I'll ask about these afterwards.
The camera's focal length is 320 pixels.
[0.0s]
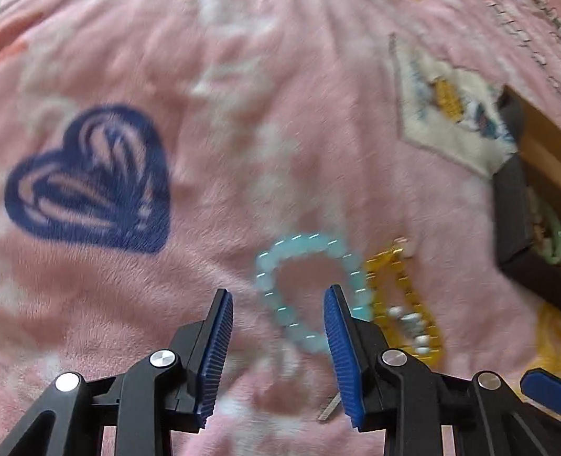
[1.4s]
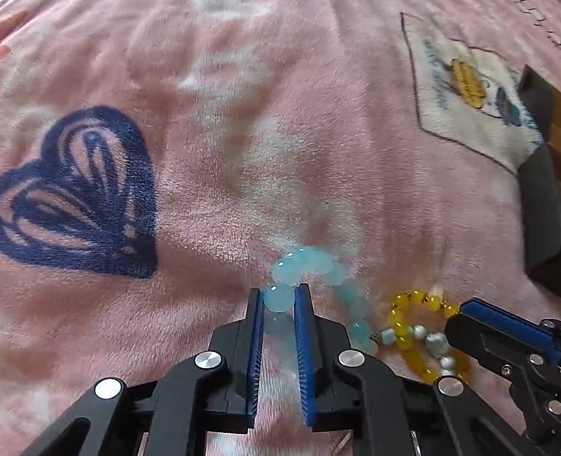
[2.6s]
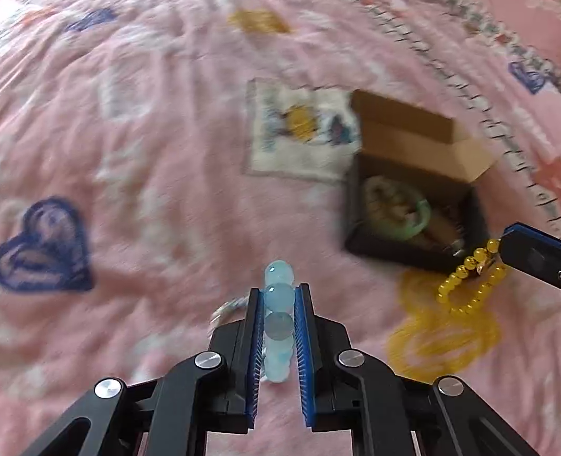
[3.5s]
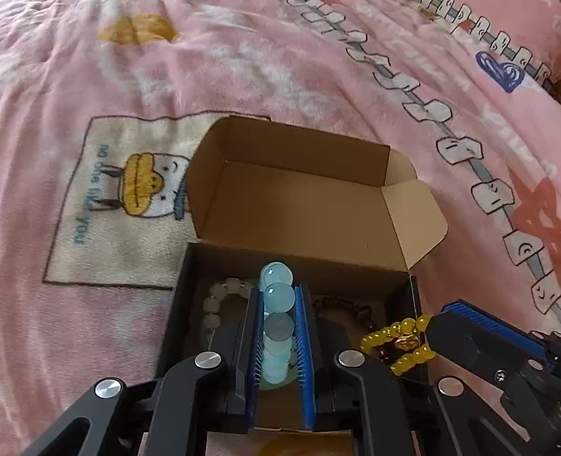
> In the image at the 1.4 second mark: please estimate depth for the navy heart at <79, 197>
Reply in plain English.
Maybe 15.2 cm.
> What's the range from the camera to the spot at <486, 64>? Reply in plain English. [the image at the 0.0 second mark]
The spot at <486, 64> sits about 32.5 cm away.
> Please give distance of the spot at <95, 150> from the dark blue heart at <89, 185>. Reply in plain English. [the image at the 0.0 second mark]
They're about 2.7 cm apart.
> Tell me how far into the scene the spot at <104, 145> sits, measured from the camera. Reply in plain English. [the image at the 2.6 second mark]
About 31.4 cm.
